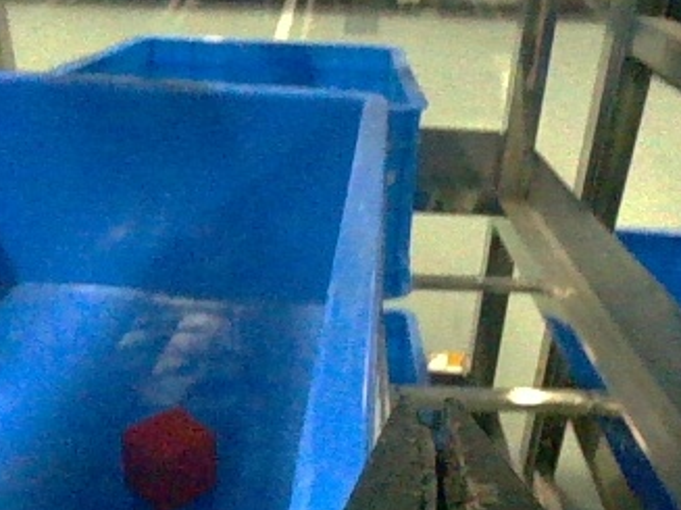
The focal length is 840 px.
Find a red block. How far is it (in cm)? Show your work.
Position in the image: (169, 450)
Opposite edges: (125, 481), (213, 438)
Size in the image = √((213 − 125)² + (481 − 438)²) = 98 px
Physical size ≈ 5.3 cm
Distance from the camera = focal length × physical size / size in the image = 840 × 5.3 / 98 = 45.4 cm
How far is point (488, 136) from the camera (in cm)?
106.6
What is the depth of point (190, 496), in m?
0.440
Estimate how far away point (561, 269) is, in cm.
86.0
